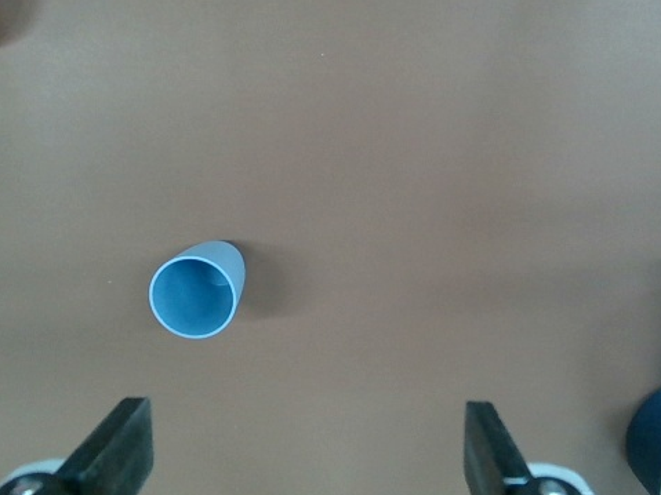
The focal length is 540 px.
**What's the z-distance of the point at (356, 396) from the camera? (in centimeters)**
Depth: 62 centimeters.

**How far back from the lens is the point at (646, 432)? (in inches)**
Close to 23 inches.

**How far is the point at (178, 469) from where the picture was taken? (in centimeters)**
Estimated at 65 centimeters.

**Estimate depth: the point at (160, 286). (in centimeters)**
It's 49 centimeters away.

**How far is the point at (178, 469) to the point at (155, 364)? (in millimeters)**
My estimate is 136 millimeters.

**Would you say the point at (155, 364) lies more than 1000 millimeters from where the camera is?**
no

